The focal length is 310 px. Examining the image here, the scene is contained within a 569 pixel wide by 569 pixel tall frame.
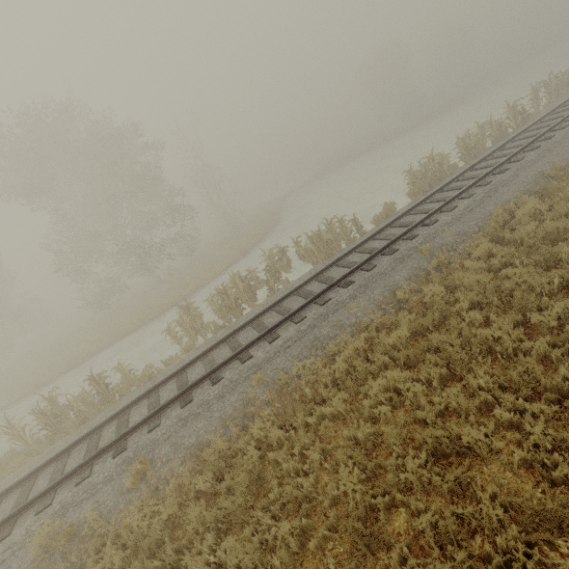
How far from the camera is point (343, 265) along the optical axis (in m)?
11.4

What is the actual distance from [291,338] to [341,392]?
105 inches

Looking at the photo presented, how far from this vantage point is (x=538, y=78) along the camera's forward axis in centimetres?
3221

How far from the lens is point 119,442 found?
814 cm

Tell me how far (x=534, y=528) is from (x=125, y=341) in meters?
21.6

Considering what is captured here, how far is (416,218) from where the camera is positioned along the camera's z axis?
40.0 ft

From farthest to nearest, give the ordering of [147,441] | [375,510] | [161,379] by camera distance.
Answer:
[161,379], [147,441], [375,510]

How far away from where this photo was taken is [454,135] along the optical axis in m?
28.2

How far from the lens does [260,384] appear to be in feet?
25.5

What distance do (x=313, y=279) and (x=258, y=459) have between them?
22.3ft

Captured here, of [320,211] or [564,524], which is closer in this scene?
[564,524]

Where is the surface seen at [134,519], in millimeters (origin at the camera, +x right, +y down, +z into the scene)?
(-2850, 4464, 5721)

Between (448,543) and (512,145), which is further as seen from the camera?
(512,145)

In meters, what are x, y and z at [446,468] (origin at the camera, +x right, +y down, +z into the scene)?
(2.44, 2.78, 4.63)

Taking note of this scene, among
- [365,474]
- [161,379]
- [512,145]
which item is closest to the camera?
[365,474]

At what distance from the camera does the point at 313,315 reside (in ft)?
30.5

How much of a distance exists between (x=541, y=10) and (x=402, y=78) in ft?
102

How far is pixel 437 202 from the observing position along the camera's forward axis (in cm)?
1260

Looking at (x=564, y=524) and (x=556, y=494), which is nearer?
(x=564, y=524)

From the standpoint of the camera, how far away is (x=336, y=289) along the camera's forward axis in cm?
1008

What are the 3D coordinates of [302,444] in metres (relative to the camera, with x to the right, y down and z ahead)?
(0.35, 3.15, 6.01)

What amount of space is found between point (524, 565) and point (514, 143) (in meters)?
16.7
